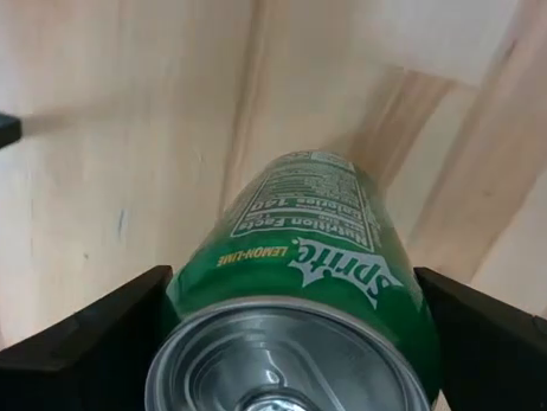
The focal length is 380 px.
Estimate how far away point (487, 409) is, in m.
0.073
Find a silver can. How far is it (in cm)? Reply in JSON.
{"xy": [271, 361], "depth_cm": 6.9}
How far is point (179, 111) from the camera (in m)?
0.176
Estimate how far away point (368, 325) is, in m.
0.066
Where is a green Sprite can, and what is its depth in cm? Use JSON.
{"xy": [301, 347], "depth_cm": 6.8}
